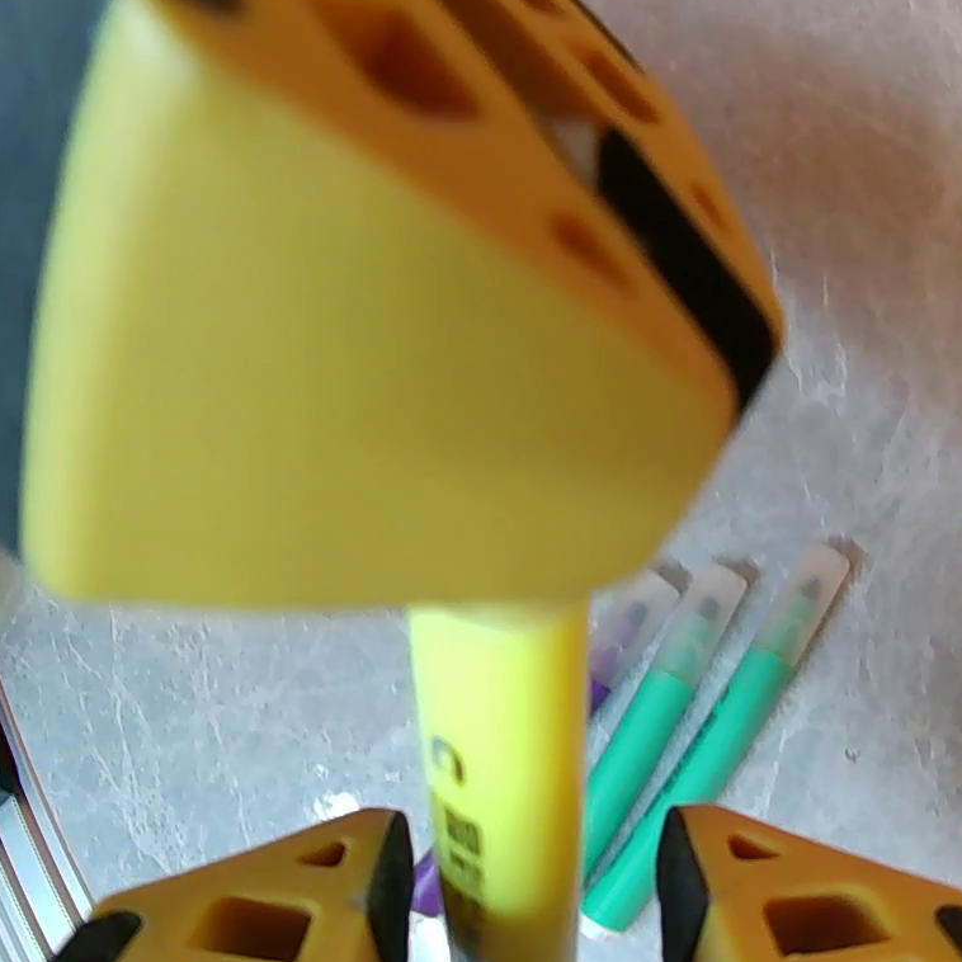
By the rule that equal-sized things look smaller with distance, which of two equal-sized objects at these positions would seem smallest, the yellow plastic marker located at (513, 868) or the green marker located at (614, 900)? The green marker
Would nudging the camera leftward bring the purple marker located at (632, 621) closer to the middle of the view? No
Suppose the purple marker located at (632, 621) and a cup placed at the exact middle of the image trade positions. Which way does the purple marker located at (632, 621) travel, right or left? Left
